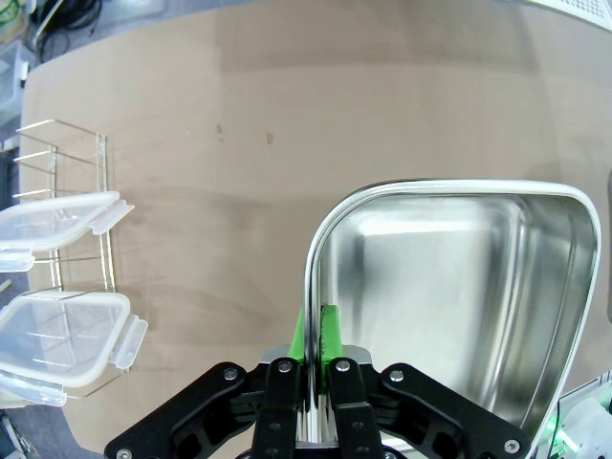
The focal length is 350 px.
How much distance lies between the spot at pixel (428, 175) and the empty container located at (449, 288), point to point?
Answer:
I get 0.191 m.
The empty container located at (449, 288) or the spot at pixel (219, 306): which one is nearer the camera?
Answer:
The empty container located at (449, 288) is the nearer one.
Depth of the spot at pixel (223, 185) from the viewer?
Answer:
About 0.372 m from the camera.
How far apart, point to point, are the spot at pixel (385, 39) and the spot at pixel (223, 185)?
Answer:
That's roughly 0.261 m.
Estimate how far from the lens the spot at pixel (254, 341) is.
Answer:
Close to 0.376 m.
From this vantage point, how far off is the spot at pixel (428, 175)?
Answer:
The camera is 0.370 m from the spot at pixel (428, 175).
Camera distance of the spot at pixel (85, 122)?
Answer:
Roughly 0.371 m.
